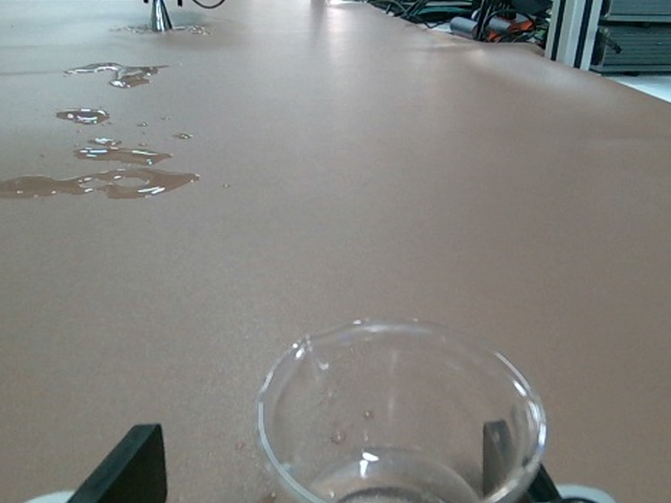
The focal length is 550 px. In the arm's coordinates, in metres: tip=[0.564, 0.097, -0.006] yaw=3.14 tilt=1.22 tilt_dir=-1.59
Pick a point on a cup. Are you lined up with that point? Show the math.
Cup: pixel (400, 448)
Spot straight below the gripper: (330, 452)
Gap right in the image: about 0.022 m
Gap up in the image: about 0.002 m
Image right, in the arm's axes = (cos(yaw), sin(yaw)) = (cos(3.14), sin(3.14)) = (-1.000, 0.002)
Image up, in the arm's axes = (-sin(yaw), cos(yaw)) = (-0.002, -1.000)
Move = gap right * image right + gap up * image up = 0.022 * (-1.000, 0.002) + 0.002 * (-0.002, -1.000) = (-0.022, -0.002) m
New position = tip + move = (0.564, 0.097) + (-0.022, -0.002) = (0.542, 0.095) m
Length of the move = sqrt((-0.022)^2 + (-0.002)^2) = 0.022 m
Lined up (within 0.02 m)? 0.022 >= 0.02, so no
